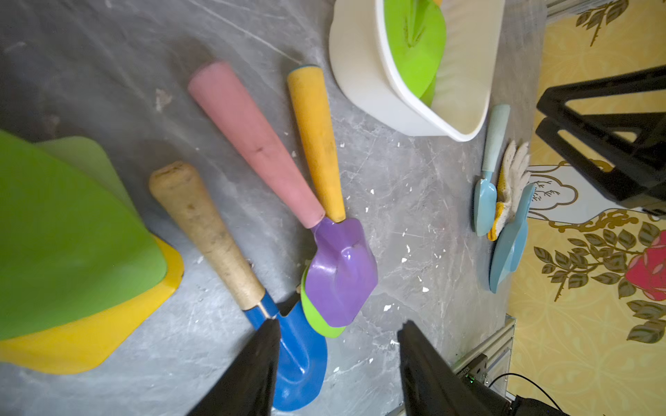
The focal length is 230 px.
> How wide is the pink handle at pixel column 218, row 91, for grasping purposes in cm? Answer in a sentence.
A grasp on the pink handle at pixel column 218, row 91 requires a jaw opening of about 2.2 cm.
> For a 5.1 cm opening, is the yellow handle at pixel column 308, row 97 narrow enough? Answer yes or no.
Yes.
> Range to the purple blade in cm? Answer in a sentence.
The distance between the lens and the purple blade is 17.4 cm.
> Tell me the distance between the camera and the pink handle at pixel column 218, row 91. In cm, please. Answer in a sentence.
Judging by eye, the pink handle at pixel column 218, row 91 is 11.9 cm from the camera.
